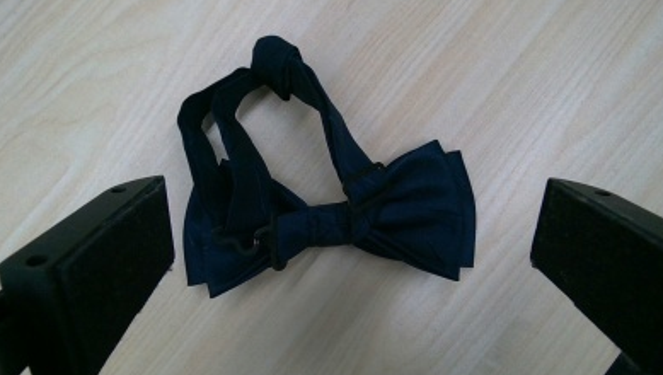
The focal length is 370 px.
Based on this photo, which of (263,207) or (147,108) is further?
(147,108)

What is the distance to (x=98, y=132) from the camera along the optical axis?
16.1 centimetres

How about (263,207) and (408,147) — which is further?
(408,147)

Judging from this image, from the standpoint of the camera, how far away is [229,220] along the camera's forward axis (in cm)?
12.9

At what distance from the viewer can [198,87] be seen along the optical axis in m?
0.163

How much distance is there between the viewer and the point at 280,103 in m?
0.162

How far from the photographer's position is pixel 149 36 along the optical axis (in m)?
0.165

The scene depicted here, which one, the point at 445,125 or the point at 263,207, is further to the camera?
the point at 445,125

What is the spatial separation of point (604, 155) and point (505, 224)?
5.3 cm

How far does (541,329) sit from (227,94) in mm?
160

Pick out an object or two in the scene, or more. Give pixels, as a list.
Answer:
- bow tie (333, 210)

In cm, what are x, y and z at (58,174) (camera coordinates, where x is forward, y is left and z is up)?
(16.0, 12.0, 0.6)

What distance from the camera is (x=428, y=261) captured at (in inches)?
5.72

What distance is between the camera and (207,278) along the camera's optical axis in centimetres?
14.1

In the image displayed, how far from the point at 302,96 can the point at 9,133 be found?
5.24 inches

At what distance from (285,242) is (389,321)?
5.6 cm

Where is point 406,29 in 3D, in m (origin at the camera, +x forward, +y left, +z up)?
(0.164, -0.033, 0.070)

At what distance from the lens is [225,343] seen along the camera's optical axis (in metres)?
0.153
